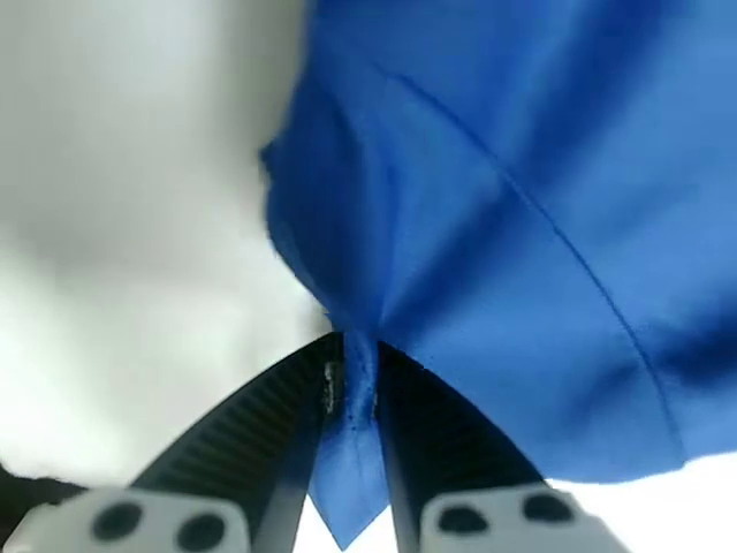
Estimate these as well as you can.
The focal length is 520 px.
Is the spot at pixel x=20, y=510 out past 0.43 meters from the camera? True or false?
false
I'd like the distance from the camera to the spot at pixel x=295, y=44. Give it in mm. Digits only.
106
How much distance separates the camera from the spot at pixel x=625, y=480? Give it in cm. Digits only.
15.9
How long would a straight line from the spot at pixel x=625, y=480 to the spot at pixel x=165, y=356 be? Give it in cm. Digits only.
14.2
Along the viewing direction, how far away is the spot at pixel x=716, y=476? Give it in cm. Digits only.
15.8
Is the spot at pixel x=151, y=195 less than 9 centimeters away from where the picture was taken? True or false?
false
